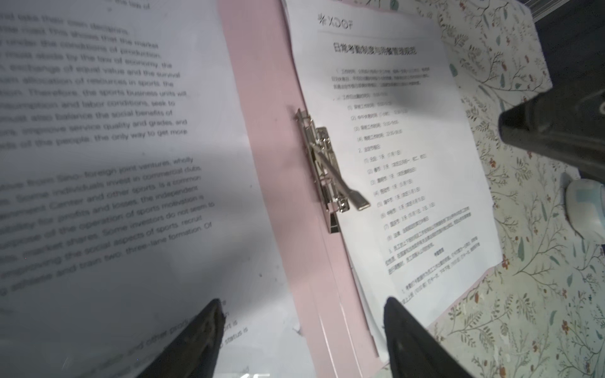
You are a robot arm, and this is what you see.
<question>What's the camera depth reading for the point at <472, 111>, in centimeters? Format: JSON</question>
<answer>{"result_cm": 30.3}</answer>
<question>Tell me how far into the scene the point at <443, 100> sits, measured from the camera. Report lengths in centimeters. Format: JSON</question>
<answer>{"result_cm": 27.0}</answer>
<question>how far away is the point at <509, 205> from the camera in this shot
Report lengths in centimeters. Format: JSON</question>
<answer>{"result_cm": 30.3}</answer>
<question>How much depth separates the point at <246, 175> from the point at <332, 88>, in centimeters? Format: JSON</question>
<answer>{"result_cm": 4.4}</answer>
